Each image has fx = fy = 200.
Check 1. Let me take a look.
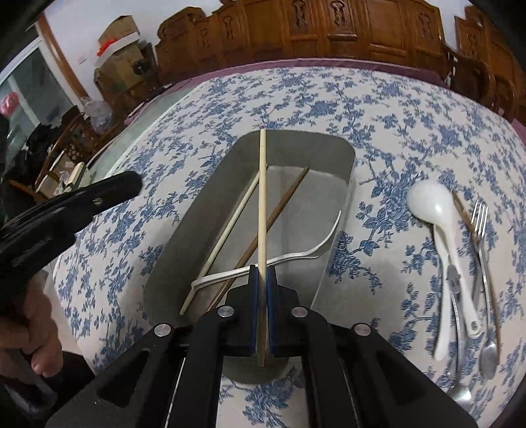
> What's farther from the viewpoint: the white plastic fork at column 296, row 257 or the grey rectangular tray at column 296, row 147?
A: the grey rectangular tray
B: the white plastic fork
A
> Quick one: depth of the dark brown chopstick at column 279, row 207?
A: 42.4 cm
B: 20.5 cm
B
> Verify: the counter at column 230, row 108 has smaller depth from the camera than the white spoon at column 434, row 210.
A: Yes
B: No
B
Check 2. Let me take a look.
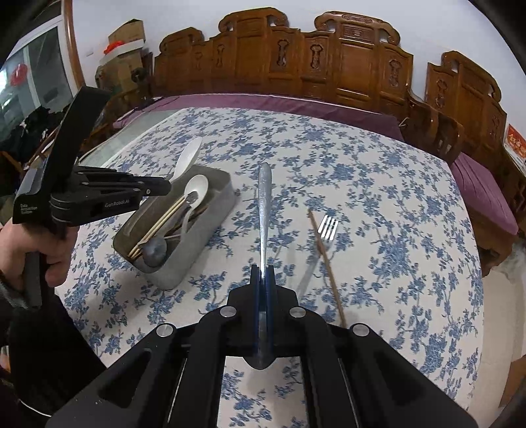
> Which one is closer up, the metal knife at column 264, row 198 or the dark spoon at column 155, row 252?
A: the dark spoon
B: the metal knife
B
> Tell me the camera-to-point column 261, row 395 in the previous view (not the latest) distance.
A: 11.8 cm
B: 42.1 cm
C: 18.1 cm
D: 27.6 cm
A
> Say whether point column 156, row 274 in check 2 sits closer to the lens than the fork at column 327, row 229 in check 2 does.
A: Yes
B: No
A
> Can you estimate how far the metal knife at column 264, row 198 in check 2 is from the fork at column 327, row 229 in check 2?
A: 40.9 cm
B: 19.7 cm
B
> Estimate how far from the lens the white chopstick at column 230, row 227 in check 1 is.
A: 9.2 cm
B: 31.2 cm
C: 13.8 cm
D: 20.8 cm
D
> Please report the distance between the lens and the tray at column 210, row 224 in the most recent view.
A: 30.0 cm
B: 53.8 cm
A
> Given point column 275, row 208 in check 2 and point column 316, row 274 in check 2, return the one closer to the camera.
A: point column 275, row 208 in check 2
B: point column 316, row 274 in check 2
B
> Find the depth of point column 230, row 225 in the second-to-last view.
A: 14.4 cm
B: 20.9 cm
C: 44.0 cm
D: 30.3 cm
B
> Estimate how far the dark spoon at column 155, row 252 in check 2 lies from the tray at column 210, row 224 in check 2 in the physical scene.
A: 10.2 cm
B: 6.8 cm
A
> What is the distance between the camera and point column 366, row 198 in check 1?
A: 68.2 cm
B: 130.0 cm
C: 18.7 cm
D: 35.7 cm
C
